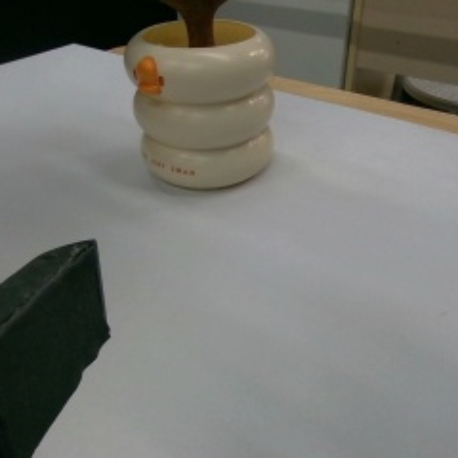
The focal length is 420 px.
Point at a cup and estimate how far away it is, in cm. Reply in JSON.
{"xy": [199, 102], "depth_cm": 26.1}
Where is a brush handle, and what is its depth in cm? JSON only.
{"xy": [197, 21], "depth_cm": 27.2}
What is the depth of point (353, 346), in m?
0.20
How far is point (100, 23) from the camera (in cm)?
101.6
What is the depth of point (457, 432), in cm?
16.8
